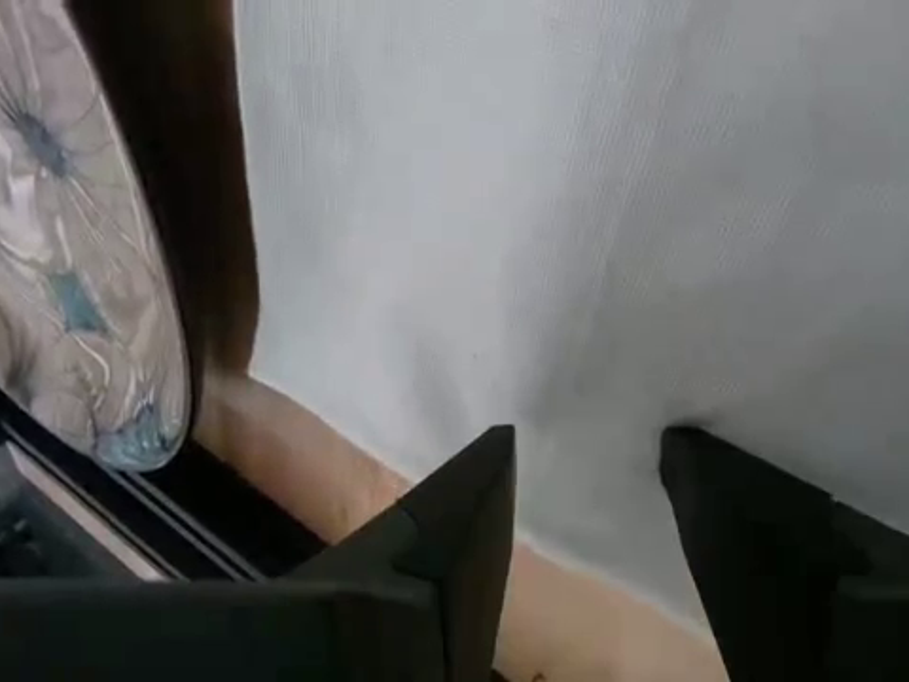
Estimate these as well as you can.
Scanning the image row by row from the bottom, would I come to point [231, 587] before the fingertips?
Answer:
Yes.
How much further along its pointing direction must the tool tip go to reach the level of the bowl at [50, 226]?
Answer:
91 millimeters in the pointing direction.
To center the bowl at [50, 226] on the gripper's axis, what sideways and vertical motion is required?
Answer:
It's 161 millimeters left and 27 millimeters up in the gripper's frame.
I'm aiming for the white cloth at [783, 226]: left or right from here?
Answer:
Hmm, right.
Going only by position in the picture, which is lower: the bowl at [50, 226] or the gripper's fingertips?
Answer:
In the picture, the gripper's fingertips appear lower than the bowl at [50, 226].
